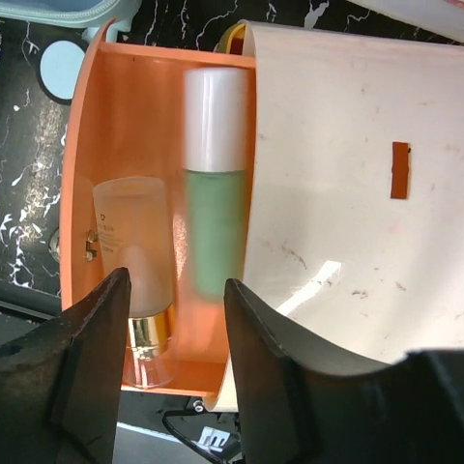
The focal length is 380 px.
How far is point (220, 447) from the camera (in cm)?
52.4
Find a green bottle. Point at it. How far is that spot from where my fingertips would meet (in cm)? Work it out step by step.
Where the fingertips would meet: pixel (174, 285), depth ≈ 14.9 cm
Green bottle: pixel (215, 105), depth ≈ 16.2 cm
Ahead = object depth - fingertip depth = 16.2 - 14.9 = 1.3 cm
Right of the fingertips ≈ 1.7 cm
Down from the fingertips ≈ -7.5 cm
Total distance = √(ahead² + right² + down²) = √(1.3² + 1.7² + (-7.5)²) = 7.8 cm
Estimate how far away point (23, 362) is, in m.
0.068
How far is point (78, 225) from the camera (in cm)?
15.3
